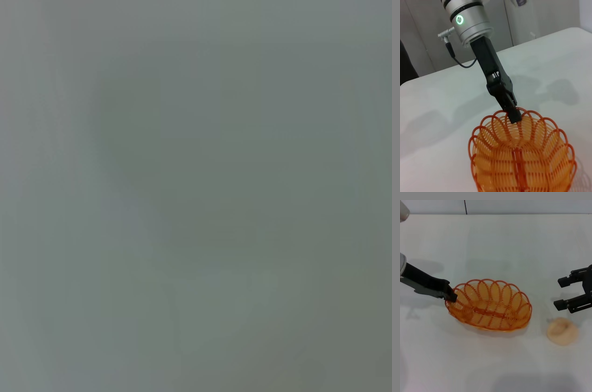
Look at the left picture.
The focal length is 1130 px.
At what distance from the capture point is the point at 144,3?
0.268 meters

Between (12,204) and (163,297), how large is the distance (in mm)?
38

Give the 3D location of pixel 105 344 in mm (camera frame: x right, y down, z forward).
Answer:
(-19, 31, 232)

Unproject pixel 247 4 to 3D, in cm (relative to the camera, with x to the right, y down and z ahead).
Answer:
(1.3, -4.7, 28.4)

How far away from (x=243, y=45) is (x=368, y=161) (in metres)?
0.043

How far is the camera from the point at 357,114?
290mm

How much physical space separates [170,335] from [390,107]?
0.311 feet

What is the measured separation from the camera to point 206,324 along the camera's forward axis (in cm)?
24.7

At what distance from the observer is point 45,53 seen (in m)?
0.250

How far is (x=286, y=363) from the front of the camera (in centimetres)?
25.3

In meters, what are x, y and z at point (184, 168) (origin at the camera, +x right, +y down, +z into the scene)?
(-0.003, -0.006, 0.258)

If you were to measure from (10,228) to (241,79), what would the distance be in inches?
2.91

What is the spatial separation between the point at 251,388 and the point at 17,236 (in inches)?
2.40

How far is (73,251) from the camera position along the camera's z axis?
23.7 cm

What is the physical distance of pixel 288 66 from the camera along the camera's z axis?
0.932 feet

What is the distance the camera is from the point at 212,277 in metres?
0.251

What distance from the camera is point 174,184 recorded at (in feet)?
0.837

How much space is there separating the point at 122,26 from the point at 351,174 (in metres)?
0.067
